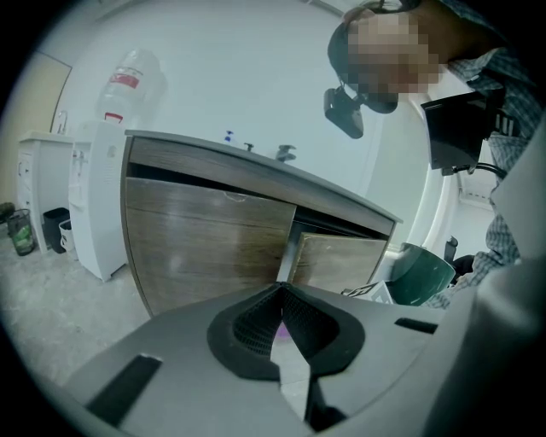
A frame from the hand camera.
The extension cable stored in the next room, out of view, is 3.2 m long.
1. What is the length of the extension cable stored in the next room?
3.2 m
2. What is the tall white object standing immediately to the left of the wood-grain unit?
A water dispenser
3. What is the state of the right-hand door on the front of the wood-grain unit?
Partly open
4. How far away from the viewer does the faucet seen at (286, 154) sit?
540 mm
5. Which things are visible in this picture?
A wood-grain cabinet, a faucet, a water dispenser with a bottle, a dark green container, a person in a checked shirt and a gripper are visible.
